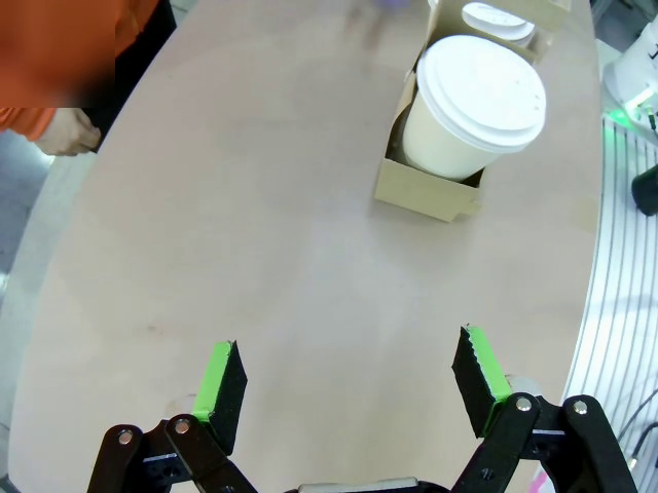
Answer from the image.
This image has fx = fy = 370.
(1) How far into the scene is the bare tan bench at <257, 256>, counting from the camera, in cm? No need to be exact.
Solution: 37
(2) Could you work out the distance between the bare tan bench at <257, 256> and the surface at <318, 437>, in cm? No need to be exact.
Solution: 19
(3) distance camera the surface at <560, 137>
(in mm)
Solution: 390
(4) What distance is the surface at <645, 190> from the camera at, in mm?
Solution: 490
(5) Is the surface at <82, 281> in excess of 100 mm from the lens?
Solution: Yep
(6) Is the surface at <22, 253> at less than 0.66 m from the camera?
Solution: Nope
